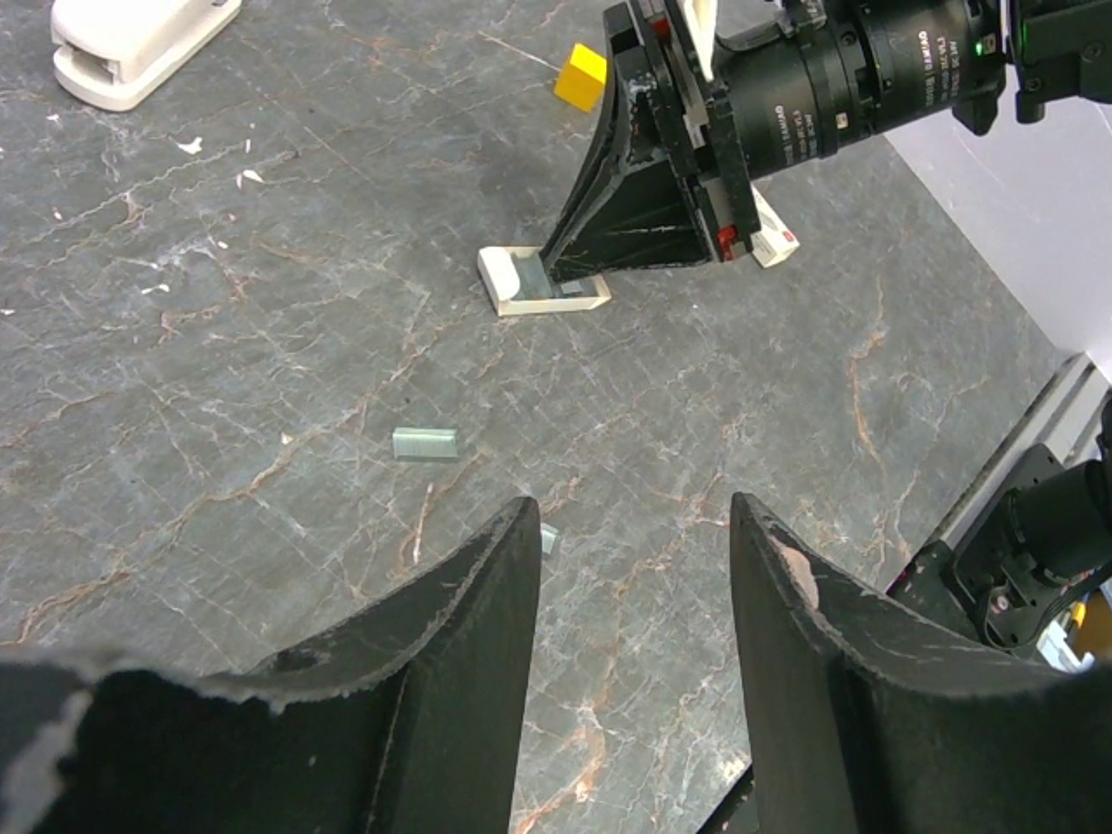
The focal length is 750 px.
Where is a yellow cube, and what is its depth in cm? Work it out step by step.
Pixel: (582, 77)
Endpoints: (570, 103), (597, 53)
Apparent size = √((597 - 570)² + (103 - 53)²) = 57 px
Real size ≈ 3.4 cm
Distance from the camera = focal length · real size / apparent size = 750 · 3.4 / 57 = 44.7 cm
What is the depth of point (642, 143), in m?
0.290
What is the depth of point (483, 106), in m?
0.427
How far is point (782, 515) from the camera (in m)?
0.397
